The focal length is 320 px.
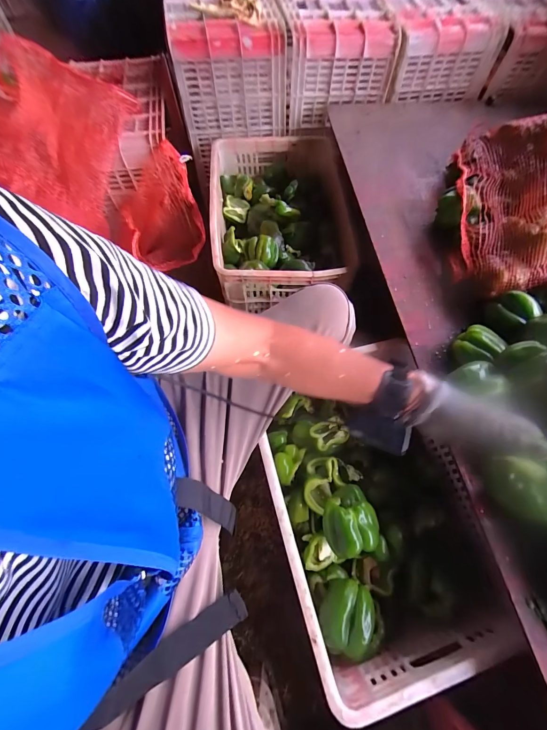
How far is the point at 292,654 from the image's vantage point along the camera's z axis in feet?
2.166

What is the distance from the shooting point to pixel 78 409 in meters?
0.199

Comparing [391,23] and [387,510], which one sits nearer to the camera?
[387,510]

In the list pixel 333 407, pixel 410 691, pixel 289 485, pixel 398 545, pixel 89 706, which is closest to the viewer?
pixel 89 706

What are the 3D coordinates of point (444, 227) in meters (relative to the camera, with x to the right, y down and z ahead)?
(0.376, -0.299, 0.671)

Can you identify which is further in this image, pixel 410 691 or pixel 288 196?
pixel 288 196

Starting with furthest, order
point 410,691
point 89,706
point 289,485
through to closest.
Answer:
point 289,485 > point 410,691 > point 89,706

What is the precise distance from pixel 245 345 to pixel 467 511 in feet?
1.832

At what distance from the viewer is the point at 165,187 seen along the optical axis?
880 mm

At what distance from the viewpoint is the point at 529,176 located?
585 millimetres

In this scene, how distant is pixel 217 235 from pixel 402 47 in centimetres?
75.0

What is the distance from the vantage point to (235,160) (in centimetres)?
98.4

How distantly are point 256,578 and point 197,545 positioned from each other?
467 millimetres

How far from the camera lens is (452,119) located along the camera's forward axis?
104.3 cm

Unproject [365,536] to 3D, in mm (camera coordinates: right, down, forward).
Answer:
(156, 285, 526)

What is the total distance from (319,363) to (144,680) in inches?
14.63

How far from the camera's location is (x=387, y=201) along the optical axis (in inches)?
28.83

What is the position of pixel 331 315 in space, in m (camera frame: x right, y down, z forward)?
(0.089, -0.075, 0.472)

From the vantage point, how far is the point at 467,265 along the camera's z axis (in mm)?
588

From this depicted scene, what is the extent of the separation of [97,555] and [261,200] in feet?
3.341

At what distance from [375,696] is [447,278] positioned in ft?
2.304

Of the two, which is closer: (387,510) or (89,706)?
(89,706)

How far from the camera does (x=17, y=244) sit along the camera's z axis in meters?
0.161
